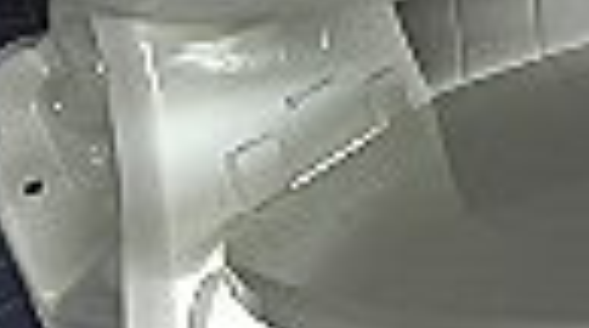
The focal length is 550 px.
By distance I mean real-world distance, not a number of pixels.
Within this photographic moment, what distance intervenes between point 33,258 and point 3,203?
7.0 cm

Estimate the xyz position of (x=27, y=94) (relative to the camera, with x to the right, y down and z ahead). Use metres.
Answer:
(-0.298, -0.077, 0.632)

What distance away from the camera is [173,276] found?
0.33m

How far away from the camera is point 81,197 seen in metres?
0.67

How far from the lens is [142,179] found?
325mm

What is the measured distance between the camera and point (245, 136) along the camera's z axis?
0.35 meters

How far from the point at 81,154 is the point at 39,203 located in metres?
0.07

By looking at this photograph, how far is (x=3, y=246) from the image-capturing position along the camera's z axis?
0.63 metres

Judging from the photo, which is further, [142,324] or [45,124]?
[45,124]

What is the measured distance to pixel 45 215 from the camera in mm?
641

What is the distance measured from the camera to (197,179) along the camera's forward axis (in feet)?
1.09

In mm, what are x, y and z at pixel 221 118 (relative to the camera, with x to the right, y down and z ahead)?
(-44, -28, 341)

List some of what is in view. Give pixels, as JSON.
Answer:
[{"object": "lid", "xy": [555, 203]}]

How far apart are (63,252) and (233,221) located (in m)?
0.40

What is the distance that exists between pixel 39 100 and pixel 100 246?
0.602 ft

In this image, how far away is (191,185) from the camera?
0.33 meters

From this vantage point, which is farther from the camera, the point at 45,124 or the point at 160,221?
the point at 45,124
